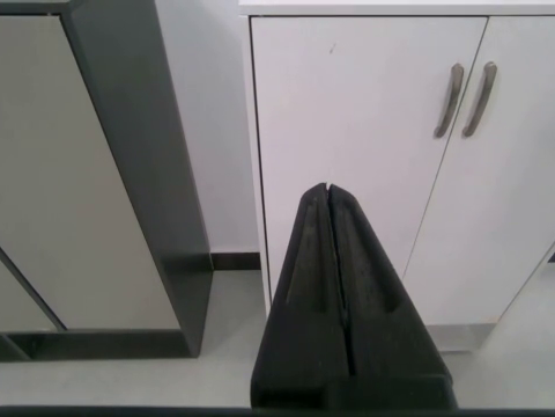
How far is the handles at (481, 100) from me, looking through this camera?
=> approx. 488 millimeters
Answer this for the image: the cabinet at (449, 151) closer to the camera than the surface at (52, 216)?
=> yes
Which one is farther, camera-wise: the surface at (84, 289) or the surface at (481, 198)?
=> the surface at (84, 289)
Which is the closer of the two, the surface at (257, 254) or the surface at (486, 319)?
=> the surface at (486, 319)
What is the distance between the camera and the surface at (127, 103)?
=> approx. 589 millimeters
